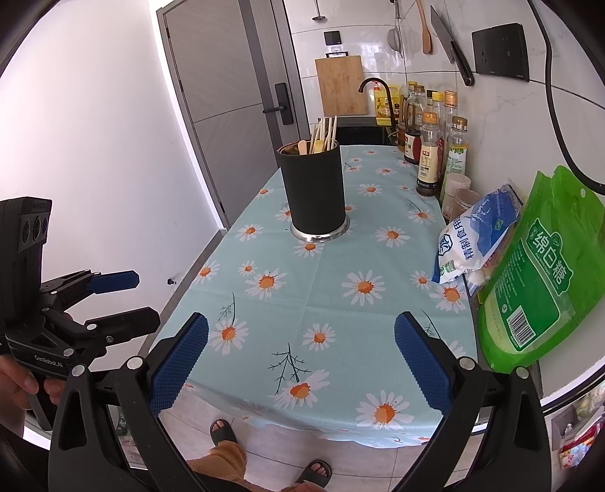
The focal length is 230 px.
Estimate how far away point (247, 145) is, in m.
1.493
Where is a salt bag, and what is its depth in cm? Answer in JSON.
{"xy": [469, 240], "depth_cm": 28.7}
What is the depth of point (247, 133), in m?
1.428
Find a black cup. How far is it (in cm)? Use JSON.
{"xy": [314, 176], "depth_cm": 35.7}
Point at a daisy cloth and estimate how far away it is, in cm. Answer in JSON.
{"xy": [301, 351], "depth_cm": 27.7}
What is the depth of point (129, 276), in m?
0.194
